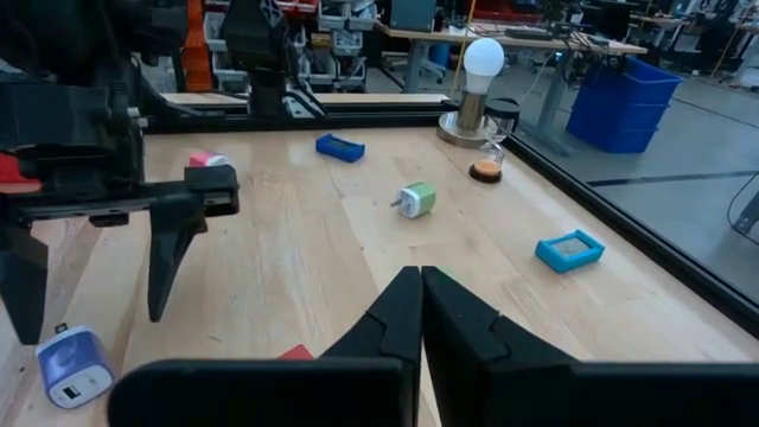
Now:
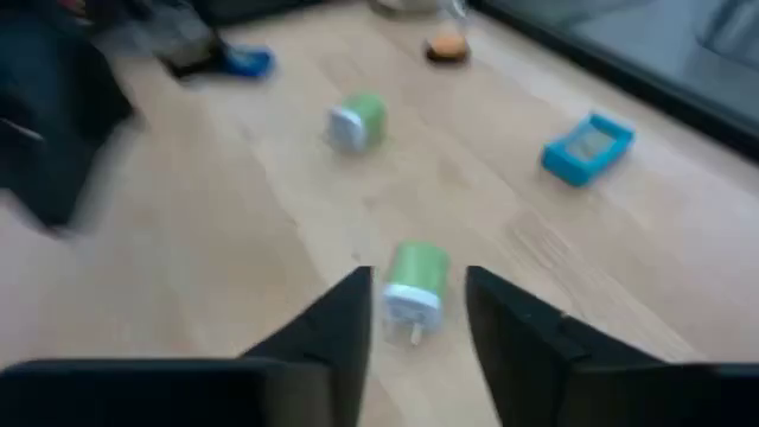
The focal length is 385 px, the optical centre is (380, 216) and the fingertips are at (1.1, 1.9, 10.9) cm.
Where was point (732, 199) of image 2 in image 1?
[668, 305]
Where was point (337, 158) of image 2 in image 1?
[396, 218]
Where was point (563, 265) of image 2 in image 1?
[535, 312]
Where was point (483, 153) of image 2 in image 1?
[496, 238]
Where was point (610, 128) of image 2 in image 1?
[588, 240]
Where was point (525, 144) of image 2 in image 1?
[527, 239]
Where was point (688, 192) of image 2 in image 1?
[637, 294]
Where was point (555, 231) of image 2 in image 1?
[534, 293]
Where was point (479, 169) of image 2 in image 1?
[491, 247]
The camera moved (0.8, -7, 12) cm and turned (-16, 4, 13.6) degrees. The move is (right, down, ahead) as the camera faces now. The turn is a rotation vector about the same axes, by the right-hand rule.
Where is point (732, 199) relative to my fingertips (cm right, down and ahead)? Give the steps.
Match in image 1: (668, 305)
Lens distortion: small
Without the rotation = (668, 305) rotated by (16, -4, -13.6) degrees = (628, 132)
Shift in x = 628 − 732 = -104 px
Pixels from centre = 628 − 380 = 248 px
Depth = (focal length × move right − pixels from centre × move ahead) / shift = (385 × 0.8 − 248 × 12) / (-104) = (308 − 2976) / (-104) = -2668 / (-104) = 25.7 cm
Right of the camera ≈ 23.8 cm
Down from the camera ≈ -1.1 cm
Offset = (right, down, depth) − fingertips = (23.8, -1.1, 25.7) − (1.1, 1.9, 10.9) = (22.7, -3.0, 14.8) cm
Between the fingers? no
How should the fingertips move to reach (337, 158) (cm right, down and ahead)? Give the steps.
Match in image 1: (396, 218)
Lens distortion: small
Without the rotation = (396, 218) rotated by (16, -4, -13.6) degrees = (356, 108)
Shift in y = 108 − 158 = -50 px
Pixels from centre = 108 − 216 = -108 px
Depth = (focal length × move down − pixels from centre × move ahead) / shift = (385 × (-7) − (-108) × 12) / (-50) = (-2695 − (-1296)) / (-50) = -1399 / (-50) = 28.0 cm
Right of the camera = (x − centre x) × depth / focal length = (337 − 380) × 28.0 / 385 = -3.1 cm
Down from the camera = (y − centre y) × depth / focal length = (158 − 216) × 28.0 / 385 = -4.2 cm
Offset = (right, down, depth) − fingertips = (-3.1, -4.2, 28.0) − (1.1, 1.9, 10.9) = (-4.2, -6.1, 17.1) cm
Between the fingers? no
